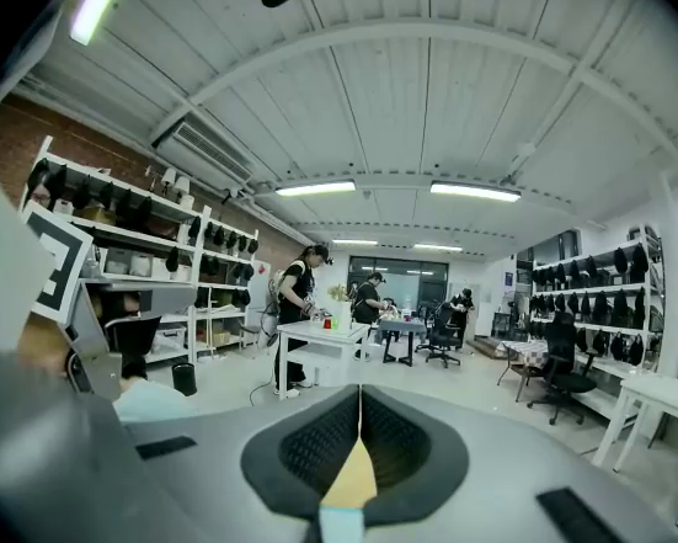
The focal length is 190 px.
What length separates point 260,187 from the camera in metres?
3.331

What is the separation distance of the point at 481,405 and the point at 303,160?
4.053 m

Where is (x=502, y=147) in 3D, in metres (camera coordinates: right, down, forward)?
(1.841, -1.537, 1.513)

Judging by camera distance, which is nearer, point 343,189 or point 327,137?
point 327,137

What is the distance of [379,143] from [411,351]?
3.206 m

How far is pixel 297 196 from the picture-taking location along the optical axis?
373.8 centimetres

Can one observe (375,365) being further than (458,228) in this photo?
No

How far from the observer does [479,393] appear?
1720 mm

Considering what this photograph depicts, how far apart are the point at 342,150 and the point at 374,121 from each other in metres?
0.664

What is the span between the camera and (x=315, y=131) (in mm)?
2047

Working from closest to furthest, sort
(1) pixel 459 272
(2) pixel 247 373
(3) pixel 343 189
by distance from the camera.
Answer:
1. (2) pixel 247 373
2. (3) pixel 343 189
3. (1) pixel 459 272

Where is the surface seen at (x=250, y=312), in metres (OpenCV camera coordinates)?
(-1.588, 0.692, 3.141)

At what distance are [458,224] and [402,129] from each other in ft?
9.288

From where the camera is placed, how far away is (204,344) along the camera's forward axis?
228.3 centimetres

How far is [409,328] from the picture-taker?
269.1 centimetres

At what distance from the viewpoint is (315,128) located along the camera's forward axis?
200.5cm

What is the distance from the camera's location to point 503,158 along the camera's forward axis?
64.90 inches
